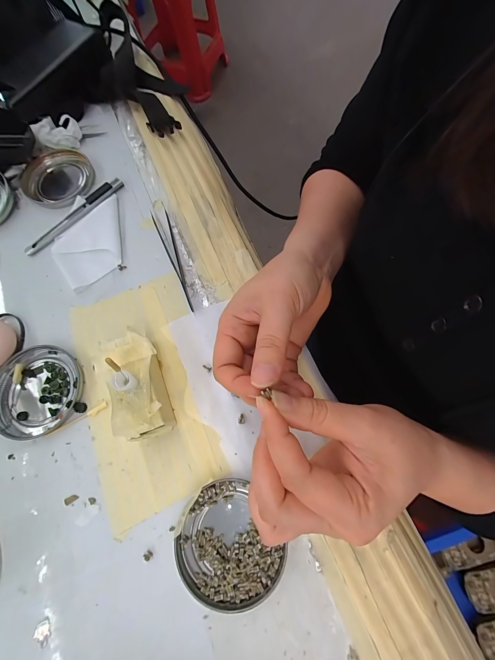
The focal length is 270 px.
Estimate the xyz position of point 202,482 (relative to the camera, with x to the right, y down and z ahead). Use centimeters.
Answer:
(-3.6, 12.1, 21.7)

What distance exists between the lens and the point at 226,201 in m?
0.31

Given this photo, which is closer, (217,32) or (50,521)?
(50,521)

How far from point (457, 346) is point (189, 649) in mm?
273

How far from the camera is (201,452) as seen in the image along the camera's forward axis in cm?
22.4

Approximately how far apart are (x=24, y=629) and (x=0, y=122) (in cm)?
47.4

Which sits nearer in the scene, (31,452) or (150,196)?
(31,452)

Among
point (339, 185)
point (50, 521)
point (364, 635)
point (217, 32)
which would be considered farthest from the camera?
point (217, 32)

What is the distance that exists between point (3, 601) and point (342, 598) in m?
0.25

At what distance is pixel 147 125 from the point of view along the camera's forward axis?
0.32 m

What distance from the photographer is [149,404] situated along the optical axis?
20.3 cm

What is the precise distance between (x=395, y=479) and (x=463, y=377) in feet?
0.28

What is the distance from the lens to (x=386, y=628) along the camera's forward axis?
18.1 cm

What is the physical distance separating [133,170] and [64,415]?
0.908ft

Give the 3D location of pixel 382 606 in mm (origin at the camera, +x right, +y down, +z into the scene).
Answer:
(91, 187, 185)

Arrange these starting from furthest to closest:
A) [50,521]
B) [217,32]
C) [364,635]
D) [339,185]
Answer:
[217,32]
[339,185]
[50,521]
[364,635]

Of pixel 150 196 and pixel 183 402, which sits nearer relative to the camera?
pixel 183 402

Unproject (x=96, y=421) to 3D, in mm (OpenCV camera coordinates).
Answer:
(-130, 79, 235)

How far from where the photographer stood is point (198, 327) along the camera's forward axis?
0.844 feet

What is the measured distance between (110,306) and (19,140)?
241 millimetres

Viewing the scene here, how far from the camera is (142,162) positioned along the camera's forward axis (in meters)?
0.33

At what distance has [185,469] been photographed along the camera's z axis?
0.723 feet

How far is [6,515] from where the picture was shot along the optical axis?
0.716 ft
